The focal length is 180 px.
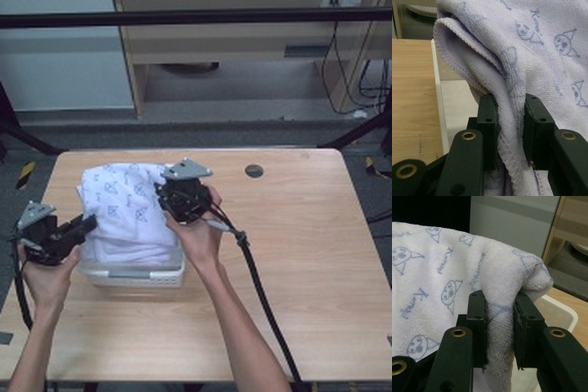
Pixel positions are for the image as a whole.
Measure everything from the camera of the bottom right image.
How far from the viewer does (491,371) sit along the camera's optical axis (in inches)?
3.47

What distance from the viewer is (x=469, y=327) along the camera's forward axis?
76 mm

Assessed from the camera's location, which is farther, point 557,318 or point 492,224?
point 492,224

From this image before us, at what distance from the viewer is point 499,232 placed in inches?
56.66

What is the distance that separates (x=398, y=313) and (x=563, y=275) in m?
1.536

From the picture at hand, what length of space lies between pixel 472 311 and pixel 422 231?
0.125 m

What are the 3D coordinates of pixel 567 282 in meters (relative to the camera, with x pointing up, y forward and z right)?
(0.087, 1.430, 0.615)

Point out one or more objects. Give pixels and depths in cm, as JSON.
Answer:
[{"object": "towel", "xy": [411, 290], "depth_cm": 13.5}]

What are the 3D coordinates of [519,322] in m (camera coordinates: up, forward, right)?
(-0.013, 0.083, 0.014)

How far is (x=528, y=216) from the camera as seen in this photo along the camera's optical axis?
126.1 centimetres

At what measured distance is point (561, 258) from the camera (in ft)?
5.567

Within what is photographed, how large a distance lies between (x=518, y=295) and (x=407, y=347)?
0.264 feet

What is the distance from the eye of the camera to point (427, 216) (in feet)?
3.403

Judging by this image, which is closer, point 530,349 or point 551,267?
point 530,349

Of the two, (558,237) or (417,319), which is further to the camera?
(558,237)

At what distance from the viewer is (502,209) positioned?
1.316 m

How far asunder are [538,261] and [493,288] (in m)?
0.031

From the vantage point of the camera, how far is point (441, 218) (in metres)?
1.128
